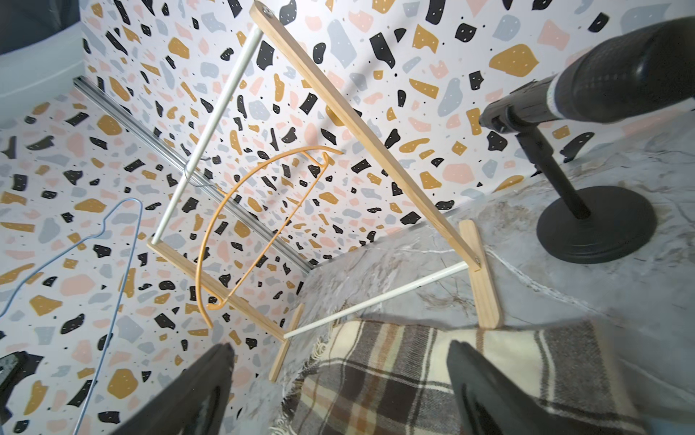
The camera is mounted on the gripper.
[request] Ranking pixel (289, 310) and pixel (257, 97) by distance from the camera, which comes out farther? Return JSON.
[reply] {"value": "pixel (289, 310)"}
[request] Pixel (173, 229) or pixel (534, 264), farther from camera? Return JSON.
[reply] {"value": "pixel (173, 229)"}
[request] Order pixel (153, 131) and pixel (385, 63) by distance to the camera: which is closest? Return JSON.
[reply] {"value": "pixel (385, 63)"}
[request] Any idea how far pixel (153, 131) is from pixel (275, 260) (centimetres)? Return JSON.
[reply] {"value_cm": 58.8}
